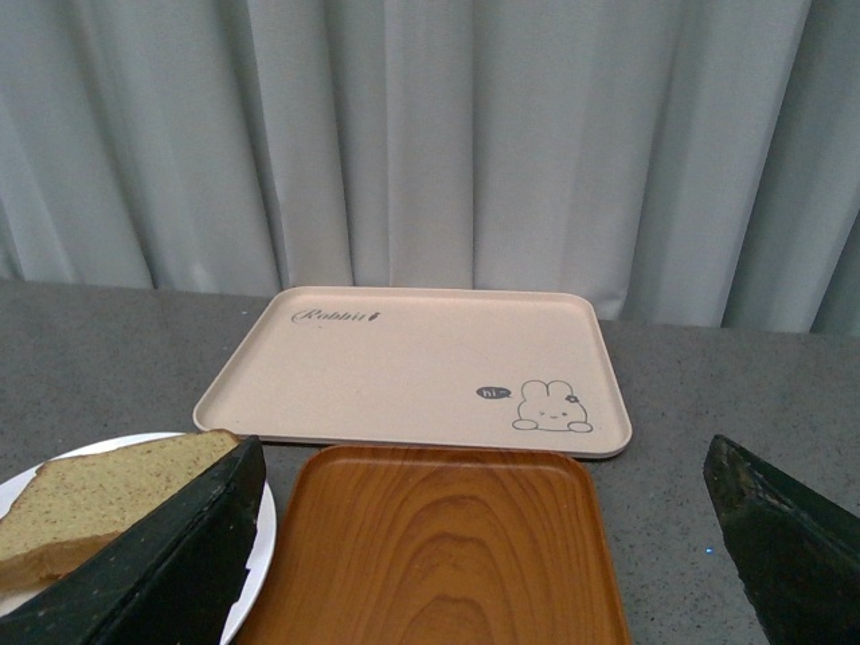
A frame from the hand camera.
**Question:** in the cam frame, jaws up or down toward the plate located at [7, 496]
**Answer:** Down, in the image.

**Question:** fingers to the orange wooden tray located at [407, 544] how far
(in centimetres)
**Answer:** About 29.3 centimeters straight-line.

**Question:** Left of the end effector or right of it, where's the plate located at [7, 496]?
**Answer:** left

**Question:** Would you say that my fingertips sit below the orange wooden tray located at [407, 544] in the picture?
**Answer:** No.

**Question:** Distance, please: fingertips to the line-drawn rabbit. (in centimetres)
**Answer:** About 40.2 centimeters.

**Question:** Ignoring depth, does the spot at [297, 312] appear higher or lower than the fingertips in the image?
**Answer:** In the image, the spot at [297, 312] appears higher than the fingertips.

